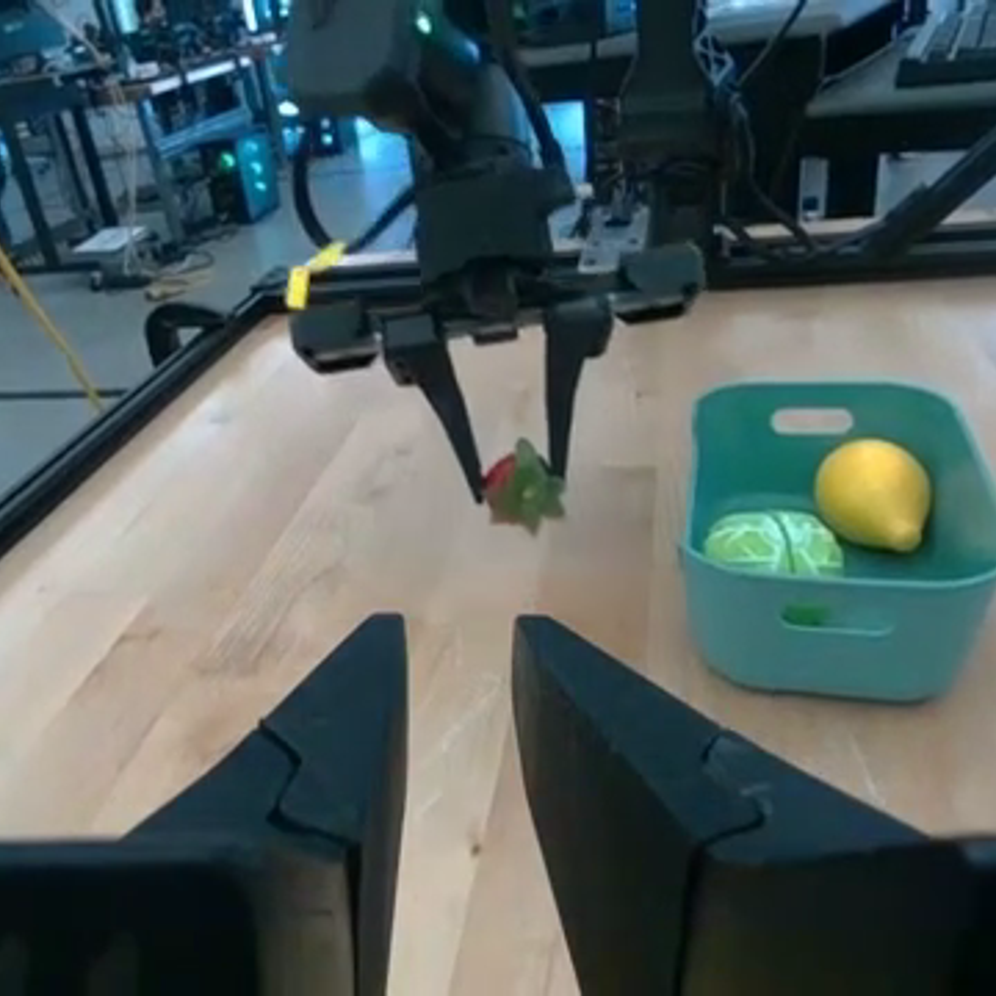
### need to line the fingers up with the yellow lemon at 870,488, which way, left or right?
right

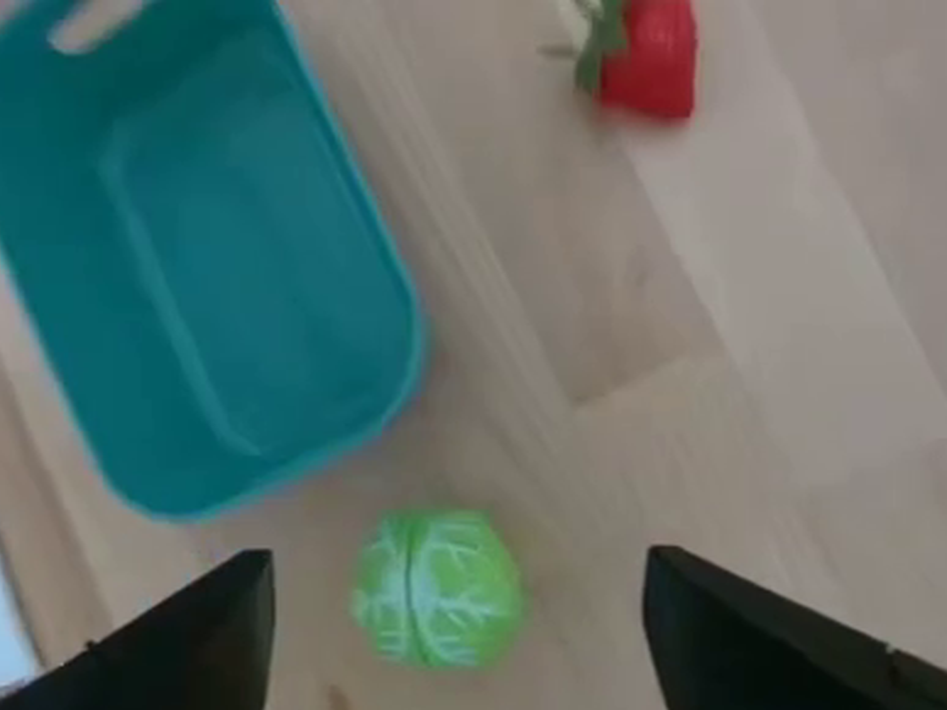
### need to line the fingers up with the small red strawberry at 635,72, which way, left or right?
right

